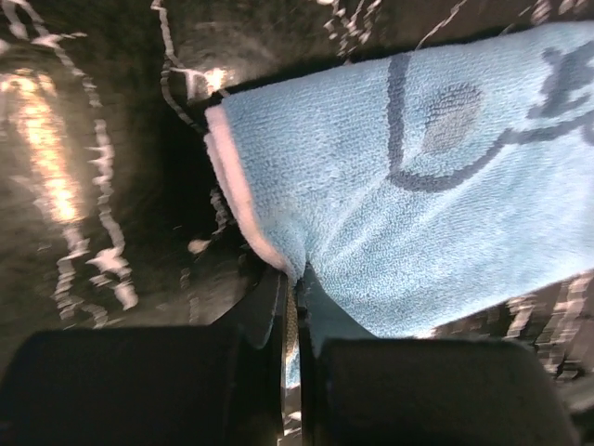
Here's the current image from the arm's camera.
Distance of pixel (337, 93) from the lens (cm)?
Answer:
Looks like 11.7 cm.
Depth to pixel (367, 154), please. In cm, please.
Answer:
Close to 12.4 cm.
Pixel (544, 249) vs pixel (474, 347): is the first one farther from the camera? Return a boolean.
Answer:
True
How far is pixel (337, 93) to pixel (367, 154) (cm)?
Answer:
Roughly 2.3 cm.
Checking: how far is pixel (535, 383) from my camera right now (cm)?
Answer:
Maybe 3.2 cm.
